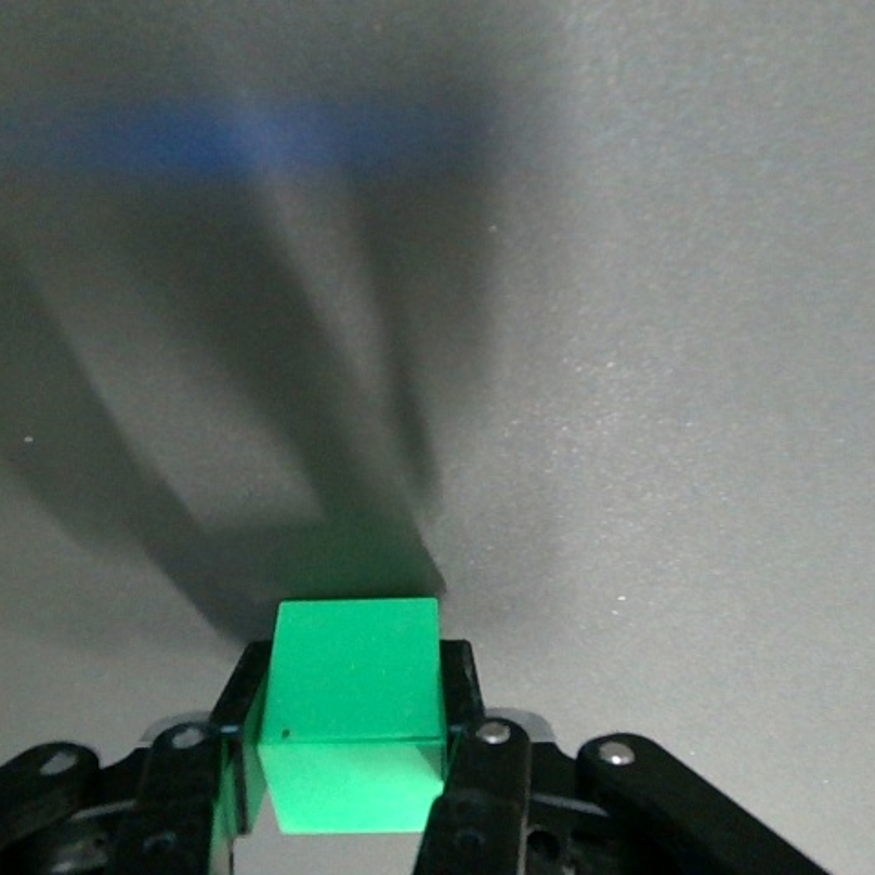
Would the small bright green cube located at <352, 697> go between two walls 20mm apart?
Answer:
no
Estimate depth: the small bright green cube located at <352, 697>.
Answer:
135mm
